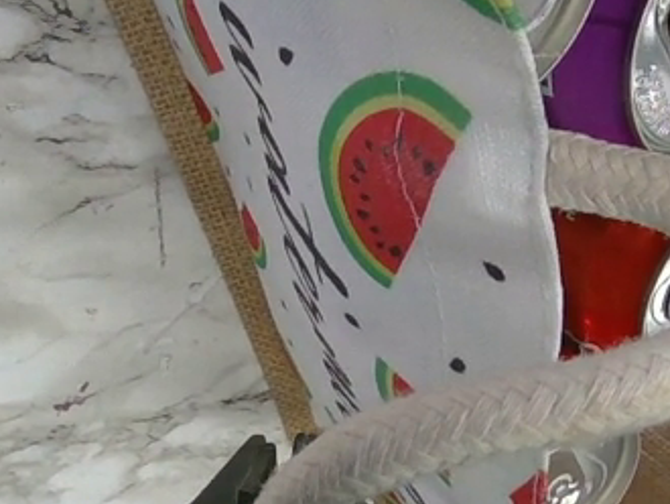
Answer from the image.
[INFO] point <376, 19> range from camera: 12cm
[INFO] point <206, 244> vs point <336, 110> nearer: Point <336, 110>
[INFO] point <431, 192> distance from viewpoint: 13cm
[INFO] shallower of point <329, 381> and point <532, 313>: Point <532, 313>
